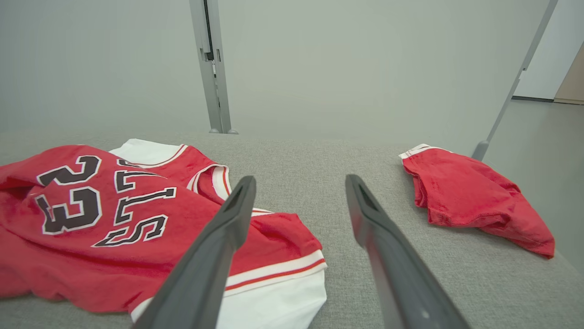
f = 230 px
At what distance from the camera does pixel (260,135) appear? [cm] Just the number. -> 83.4
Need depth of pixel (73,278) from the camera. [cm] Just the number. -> 17.2
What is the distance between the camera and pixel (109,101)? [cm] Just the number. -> 77.6
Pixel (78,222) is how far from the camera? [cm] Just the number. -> 21.8
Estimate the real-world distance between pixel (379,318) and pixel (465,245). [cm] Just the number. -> 14.3
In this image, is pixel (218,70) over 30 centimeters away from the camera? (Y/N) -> Y
